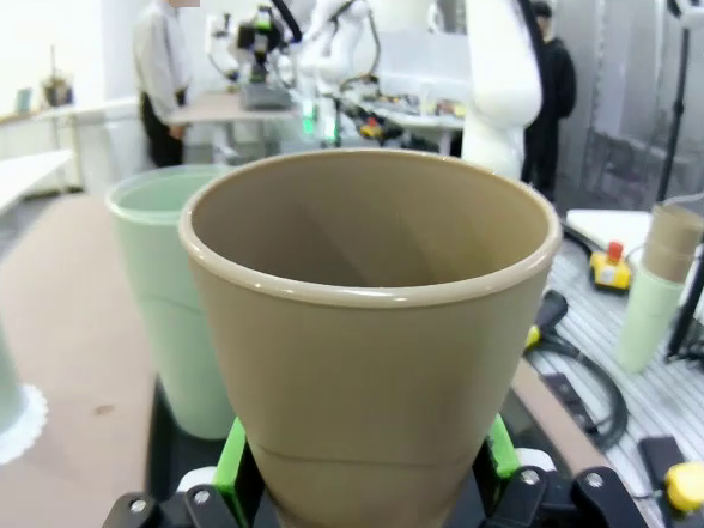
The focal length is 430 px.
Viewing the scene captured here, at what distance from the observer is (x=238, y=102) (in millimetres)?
2305

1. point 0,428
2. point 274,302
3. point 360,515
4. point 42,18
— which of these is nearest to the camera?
point 274,302

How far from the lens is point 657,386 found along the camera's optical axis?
0.534 m

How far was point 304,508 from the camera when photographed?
0.319ft

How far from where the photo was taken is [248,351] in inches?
2.80

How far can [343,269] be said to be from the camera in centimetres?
13.1

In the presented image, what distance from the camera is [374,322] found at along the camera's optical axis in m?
0.061

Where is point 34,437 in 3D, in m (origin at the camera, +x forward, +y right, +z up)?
(0.239, -0.231, -0.125)

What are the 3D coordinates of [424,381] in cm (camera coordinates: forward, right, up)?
(6.8, 1.2, -1.9)

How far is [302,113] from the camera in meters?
2.354

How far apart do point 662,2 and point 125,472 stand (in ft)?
11.287

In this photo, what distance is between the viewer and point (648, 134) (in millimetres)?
2456

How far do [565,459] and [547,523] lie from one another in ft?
0.716

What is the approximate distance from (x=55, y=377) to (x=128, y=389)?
7.4cm

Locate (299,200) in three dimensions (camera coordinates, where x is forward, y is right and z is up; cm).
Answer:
(11.8, -1.4, 1.7)

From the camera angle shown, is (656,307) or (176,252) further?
(656,307)

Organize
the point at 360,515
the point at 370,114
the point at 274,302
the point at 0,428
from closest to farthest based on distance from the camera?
the point at 274,302
the point at 360,515
the point at 0,428
the point at 370,114

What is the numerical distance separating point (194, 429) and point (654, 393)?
2.028ft

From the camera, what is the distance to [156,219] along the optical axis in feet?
0.601

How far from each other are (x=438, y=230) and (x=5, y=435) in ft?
1.090

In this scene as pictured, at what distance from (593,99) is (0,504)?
12.309 feet

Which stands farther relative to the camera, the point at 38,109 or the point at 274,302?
the point at 38,109

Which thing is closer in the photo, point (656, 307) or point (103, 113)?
point (656, 307)
